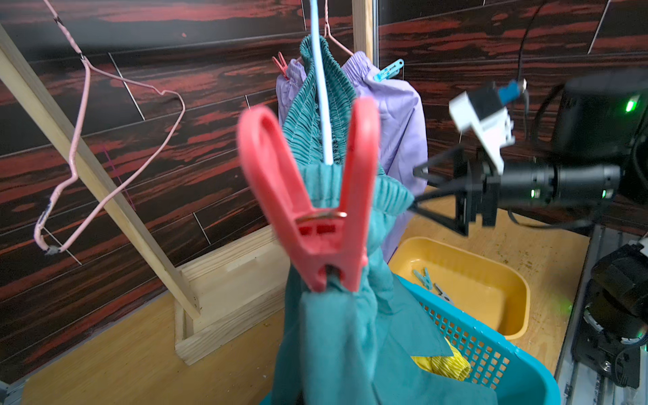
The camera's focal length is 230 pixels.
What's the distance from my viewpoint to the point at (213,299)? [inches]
approx. 21.3 inches

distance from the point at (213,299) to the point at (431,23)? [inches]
approx. 35.8 inches

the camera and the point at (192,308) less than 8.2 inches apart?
no

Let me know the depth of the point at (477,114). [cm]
approx. 23.6 centimetres

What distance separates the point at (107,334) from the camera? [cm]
approx. 51.5 centimetres

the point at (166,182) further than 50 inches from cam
no

